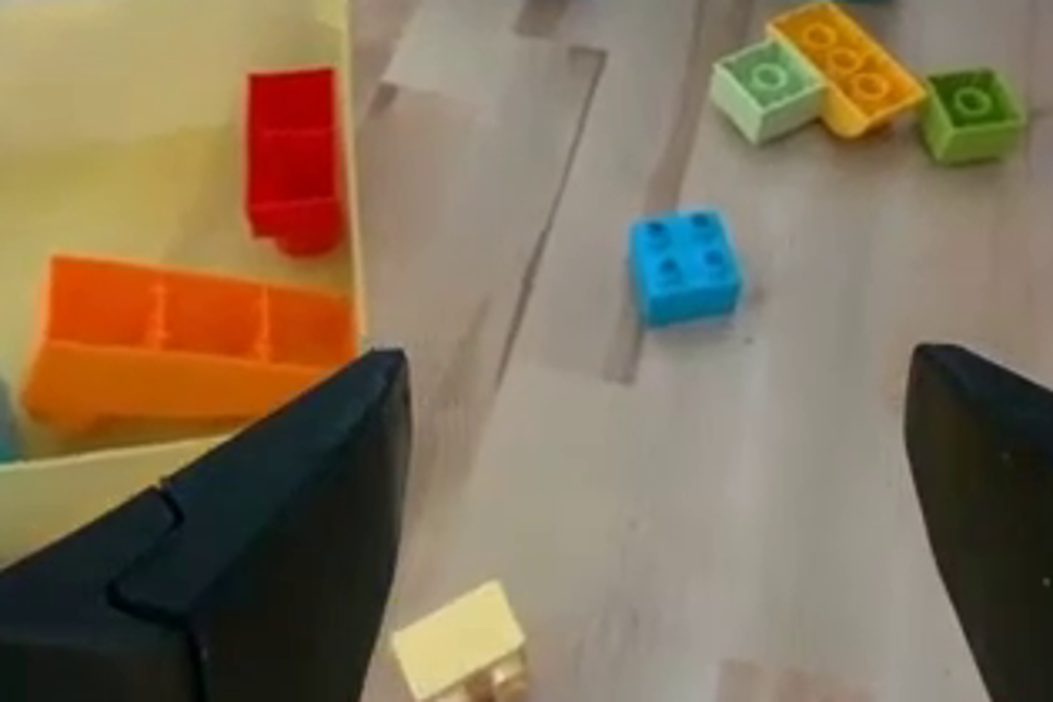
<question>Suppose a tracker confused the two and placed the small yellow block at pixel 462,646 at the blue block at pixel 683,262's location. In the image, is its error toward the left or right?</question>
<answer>right</answer>
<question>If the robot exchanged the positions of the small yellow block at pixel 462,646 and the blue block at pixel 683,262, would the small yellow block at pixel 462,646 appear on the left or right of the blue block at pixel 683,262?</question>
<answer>right</answer>
